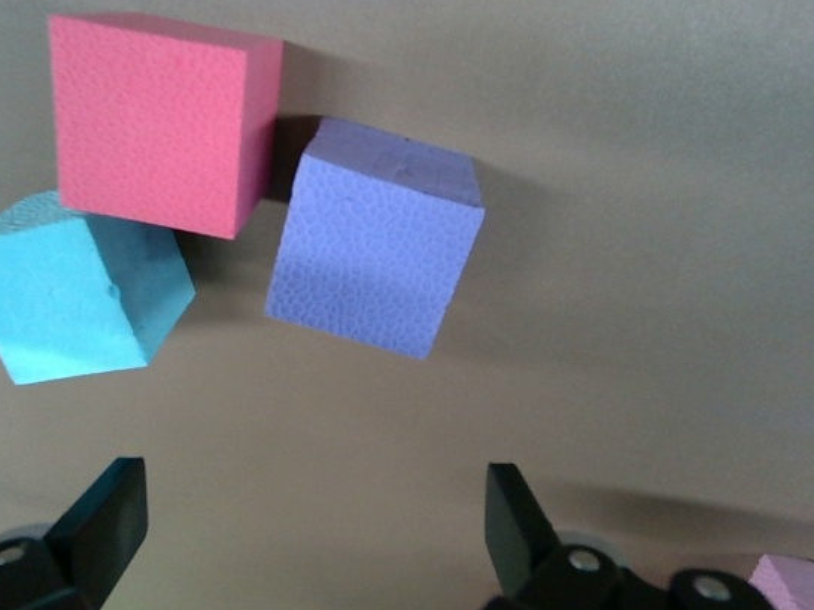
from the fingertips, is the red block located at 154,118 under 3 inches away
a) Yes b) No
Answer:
b) No
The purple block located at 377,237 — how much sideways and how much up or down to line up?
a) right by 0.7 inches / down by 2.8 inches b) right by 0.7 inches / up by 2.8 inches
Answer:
b) right by 0.7 inches / up by 2.8 inches
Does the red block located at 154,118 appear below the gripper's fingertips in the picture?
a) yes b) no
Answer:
b) no
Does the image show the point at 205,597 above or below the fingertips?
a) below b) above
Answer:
a) below
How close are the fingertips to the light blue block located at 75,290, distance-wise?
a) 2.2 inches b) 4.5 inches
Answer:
b) 4.5 inches
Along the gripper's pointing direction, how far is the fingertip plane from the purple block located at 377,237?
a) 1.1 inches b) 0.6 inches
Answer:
a) 1.1 inches
